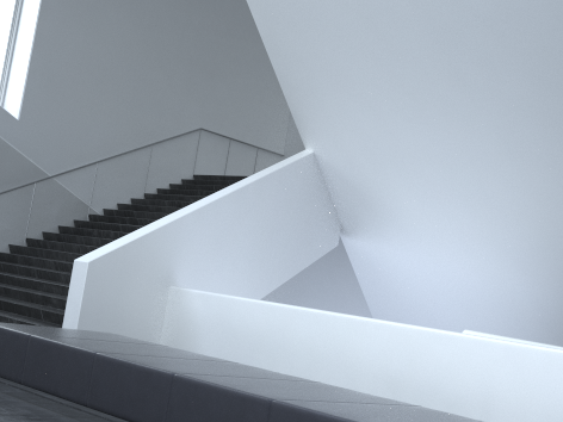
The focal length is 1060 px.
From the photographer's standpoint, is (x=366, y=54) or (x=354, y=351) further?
(x=366, y=54)

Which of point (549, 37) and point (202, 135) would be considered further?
point (202, 135)

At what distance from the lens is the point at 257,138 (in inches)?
1057

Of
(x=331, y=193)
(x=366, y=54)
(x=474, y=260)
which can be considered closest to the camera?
(x=366, y=54)

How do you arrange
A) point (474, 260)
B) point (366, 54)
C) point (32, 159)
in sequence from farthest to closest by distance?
1. point (32, 159)
2. point (474, 260)
3. point (366, 54)

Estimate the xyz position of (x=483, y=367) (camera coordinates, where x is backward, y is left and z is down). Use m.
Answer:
(-10.44, -2.01, 1.57)

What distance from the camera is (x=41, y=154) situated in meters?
21.3

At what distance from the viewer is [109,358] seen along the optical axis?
28.2 feet

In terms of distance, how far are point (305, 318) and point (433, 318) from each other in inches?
294

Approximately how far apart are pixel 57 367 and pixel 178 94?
15.7 metres

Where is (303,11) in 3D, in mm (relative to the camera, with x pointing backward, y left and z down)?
(-15211, -320, -2875)

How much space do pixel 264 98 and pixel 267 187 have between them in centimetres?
999

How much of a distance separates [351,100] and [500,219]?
296cm

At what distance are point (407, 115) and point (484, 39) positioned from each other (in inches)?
115

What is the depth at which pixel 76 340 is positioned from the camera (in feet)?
32.0

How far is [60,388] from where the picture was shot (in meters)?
9.11

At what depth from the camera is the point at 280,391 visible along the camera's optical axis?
24.9ft

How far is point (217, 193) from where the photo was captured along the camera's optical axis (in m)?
16.2

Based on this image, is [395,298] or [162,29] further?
[162,29]

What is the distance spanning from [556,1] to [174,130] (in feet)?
48.3

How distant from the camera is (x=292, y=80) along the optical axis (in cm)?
1717

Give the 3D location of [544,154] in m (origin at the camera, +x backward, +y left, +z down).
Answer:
(-12.79, -3.24, -0.70)

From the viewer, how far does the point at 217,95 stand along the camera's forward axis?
2546cm
